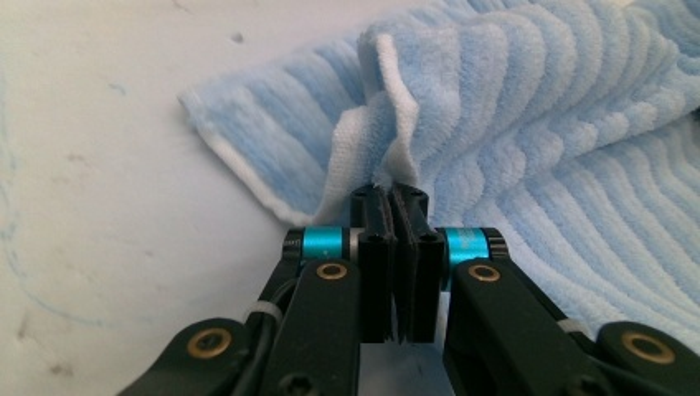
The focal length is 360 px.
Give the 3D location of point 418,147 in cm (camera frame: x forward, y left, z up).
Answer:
(11.0, -2.1, 1.6)

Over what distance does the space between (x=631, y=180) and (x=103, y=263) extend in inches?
8.50

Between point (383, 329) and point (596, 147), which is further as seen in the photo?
point (596, 147)

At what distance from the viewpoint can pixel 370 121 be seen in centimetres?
10.7

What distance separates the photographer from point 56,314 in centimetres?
9.3

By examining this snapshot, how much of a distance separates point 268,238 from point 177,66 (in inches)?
3.54

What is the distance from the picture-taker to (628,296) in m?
0.119

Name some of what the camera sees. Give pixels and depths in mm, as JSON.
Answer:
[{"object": "towel", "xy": [535, 124], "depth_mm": 146}]

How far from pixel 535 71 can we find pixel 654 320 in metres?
0.088

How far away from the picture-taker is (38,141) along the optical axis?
119 millimetres

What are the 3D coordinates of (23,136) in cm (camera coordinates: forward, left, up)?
(11.9, 10.9, 2.1)

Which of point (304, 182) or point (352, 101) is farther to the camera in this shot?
point (352, 101)

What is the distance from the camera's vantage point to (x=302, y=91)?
0.136 metres

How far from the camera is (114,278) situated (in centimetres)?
10.1

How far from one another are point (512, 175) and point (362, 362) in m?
0.087

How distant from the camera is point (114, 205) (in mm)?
112

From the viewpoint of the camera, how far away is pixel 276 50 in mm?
171

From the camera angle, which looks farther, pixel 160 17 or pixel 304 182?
pixel 160 17
